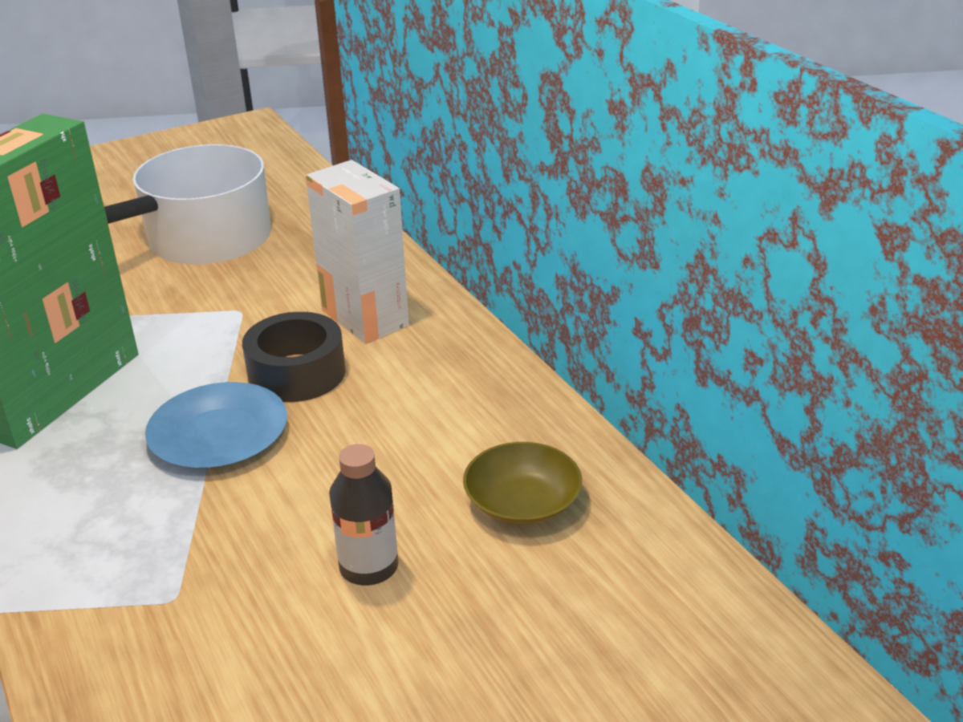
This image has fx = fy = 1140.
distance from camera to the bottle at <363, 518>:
0.96 meters
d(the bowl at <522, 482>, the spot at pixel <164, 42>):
3.02 meters
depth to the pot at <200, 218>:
1.45 meters
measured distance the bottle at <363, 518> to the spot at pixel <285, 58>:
2.21 meters
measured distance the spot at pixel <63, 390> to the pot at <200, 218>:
0.33 meters
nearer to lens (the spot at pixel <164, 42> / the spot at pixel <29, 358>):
The spot at pixel <29, 358>
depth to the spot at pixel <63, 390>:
1.22 meters
